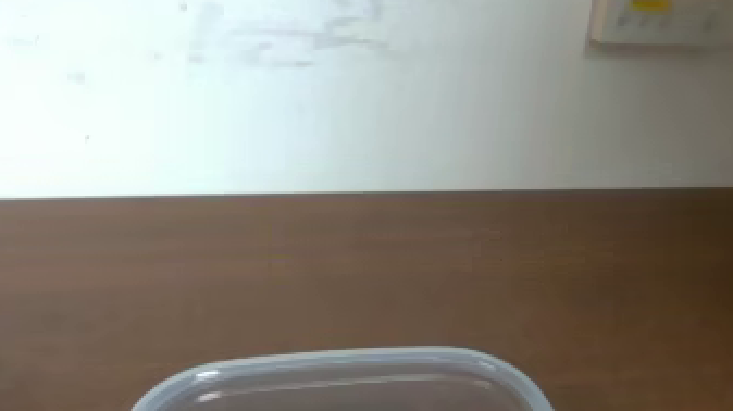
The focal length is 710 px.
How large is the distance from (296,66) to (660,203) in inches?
14.21

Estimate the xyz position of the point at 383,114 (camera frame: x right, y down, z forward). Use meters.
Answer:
(0.017, -0.079, 0.625)

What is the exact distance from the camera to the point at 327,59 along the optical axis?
1.961 ft

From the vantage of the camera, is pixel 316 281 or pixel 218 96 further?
pixel 218 96

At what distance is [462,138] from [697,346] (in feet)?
0.941

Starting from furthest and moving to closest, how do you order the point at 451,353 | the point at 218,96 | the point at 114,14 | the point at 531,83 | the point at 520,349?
1. the point at 531,83
2. the point at 218,96
3. the point at 114,14
4. the point at 520,349
5. the point at 451,353

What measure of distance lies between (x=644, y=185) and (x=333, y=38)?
13.61 inches

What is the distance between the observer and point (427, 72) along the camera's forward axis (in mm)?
615

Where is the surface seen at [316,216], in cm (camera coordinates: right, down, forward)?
(-4.0, 1.0, 59.6)

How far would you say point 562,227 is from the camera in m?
0.600

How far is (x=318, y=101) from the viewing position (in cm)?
61.0

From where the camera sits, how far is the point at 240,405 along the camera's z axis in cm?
28.4

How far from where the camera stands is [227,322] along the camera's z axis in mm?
447

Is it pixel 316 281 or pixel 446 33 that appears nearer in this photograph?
pixel 316 281

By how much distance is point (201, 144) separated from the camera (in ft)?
1.996

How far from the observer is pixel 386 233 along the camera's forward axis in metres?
0.572

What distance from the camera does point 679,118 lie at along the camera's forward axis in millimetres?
674

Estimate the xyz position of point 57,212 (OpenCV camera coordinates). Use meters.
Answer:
(-0.243, 0.006, 0.583)

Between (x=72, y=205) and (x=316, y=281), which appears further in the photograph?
(x=72, y=205)

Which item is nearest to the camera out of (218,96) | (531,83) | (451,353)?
(451,353)

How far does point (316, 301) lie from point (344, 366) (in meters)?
0.185

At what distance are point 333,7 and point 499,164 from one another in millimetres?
206

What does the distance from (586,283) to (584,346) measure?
85 mm
